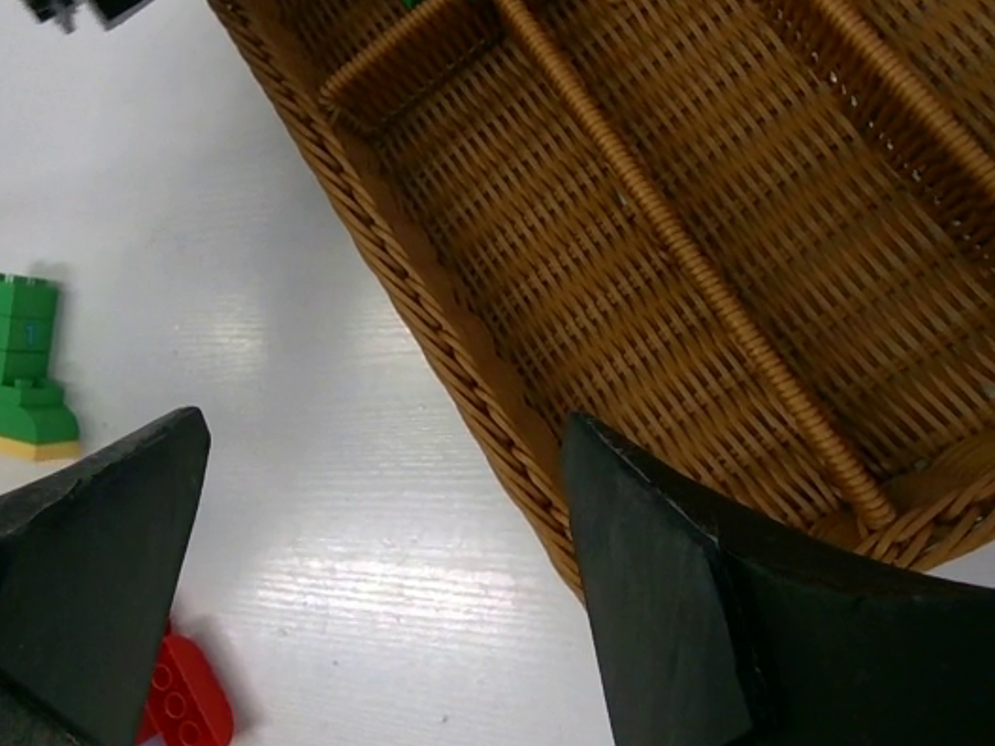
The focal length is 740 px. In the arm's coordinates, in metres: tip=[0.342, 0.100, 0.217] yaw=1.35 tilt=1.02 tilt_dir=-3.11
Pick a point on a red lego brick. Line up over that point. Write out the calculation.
Red lego brick: pixel (189, 709)
Where the gripper would land: (566, 418)
Offset right in the image ≈ -0.188 m
Offset up in the image ≈ -0.149 m
Image right, in the arm's axes = (cos(yaw), sin(yaw)) = (cos(1.35), sin(1.35)) = (0.219, 0.976)
Image up, in the arm's axes = (-sin(yaw), cos(yaw)) = (-0.976, 0.219)
Move = offset right × image right + offset up × image up = -0.188 × (0.219, 0.976) + (-0.149) × (-0.976, 0.219) = (0.104, -0.216) m
Target = tip + move = (0.342, 0.100) + (0.104, -0.216) = (0.446, -0.116) m
Length of the move = √(0.104² + (-0.216)²) = 0.240 m
Already lined up (within 0.02 m)? 0.240 ≥ 0.02, so no
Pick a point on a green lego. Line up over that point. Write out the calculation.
Green lego: pixel (0, 402)
Where the gripper would land: (566, 418)
Offset right in the image ≈ -0.309 m
Offset up in the image ≈ 0.007 m
Image right, in the arm's axes = (cos(yaw), sin(yaw)) = (cos(1.35), sin(1.35)) = (0.219, 0.976)
Image up, in the arm's axes = (-sin(yaw), cos(yaw)) = (-0.976, 0.219)
Move = offset right × image right + offset up × image up = -0.309 × (0.219, 0.976) + 0.007 × (-0.976, 0.219) = (-0.075, -0.300) m
Target = tip + move = (0.342, 0.100) + (-0.075, -0.300) = (0.267, -0.200) m
Length of the move = √((-0.075)² + (-0.300)²) = 0.309 m
Already lined up (within 0.02 m)? 0.309 ≥ 0.02, so no
